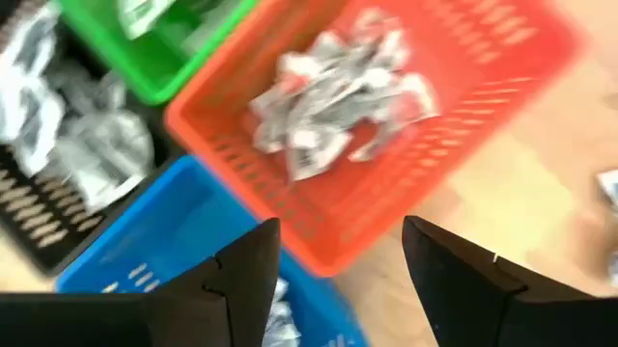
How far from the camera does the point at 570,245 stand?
18.6 centimetres

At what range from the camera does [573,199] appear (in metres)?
0.183

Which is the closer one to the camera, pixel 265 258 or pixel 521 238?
pixel 265 258

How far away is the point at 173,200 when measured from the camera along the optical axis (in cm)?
17.4

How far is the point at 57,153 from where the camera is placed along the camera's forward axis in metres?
0.188

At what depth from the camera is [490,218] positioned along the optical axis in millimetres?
190

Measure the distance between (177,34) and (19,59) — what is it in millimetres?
82

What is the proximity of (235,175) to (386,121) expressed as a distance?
92mm

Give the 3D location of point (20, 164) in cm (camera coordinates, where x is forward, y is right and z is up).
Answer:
(19.4, -18.1, 0.7)

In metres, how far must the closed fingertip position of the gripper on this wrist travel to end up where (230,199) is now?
0.067

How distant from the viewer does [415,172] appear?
0.158 meters

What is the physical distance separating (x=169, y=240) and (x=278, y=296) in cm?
8.5

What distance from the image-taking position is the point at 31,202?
7.31 inches

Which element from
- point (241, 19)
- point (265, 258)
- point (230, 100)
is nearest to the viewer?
point (265, 258)

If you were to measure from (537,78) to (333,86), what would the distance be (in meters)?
0.094

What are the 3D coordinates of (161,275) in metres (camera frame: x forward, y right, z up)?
(0.217, -0.104, -0.070)

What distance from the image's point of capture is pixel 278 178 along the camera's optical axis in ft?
0.633

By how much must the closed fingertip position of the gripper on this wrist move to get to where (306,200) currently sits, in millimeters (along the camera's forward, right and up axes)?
(87, -13, 2)

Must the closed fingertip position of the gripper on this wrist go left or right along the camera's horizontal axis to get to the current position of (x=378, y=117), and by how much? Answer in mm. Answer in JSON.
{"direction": "right", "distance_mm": 28}

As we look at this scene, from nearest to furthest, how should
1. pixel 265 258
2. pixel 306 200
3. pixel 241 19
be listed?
pixel 265 258, pixel 241 19, pixel 306 200

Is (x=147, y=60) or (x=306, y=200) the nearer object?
(x=147, y=60)

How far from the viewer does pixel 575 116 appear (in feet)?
0.586

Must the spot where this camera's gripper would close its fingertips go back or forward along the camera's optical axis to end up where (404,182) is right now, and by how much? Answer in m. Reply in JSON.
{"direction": "forward", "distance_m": 0.050}

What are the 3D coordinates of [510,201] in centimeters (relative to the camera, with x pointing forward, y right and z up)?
(18.8, 12.1, -1.6)

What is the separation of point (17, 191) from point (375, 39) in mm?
228

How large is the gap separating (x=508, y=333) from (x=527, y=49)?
0.453 feet
